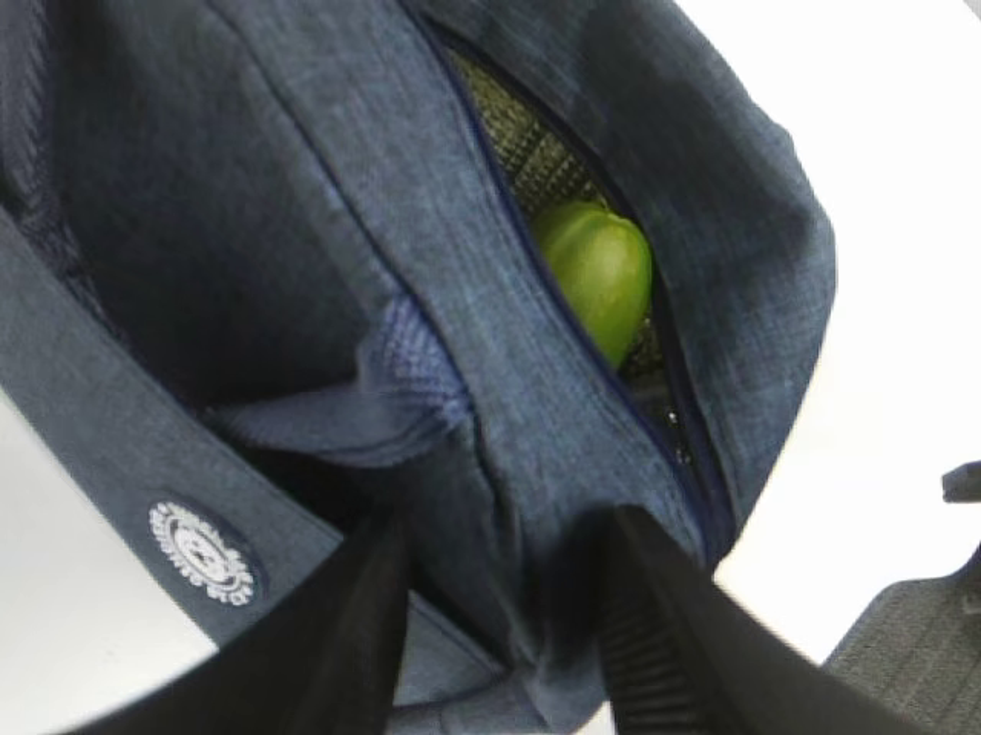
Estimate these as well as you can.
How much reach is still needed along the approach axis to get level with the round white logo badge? roughly 4.2cm
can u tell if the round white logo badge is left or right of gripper left
